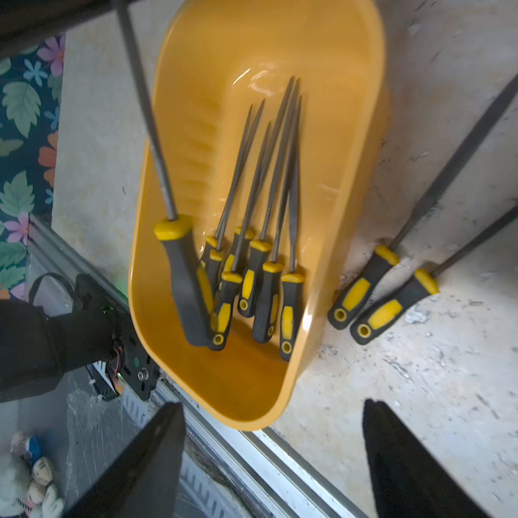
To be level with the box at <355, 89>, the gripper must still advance 6.1 inches.
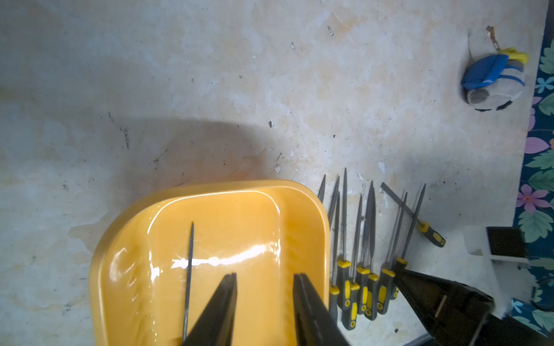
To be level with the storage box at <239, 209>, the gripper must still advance 4.1 inches.
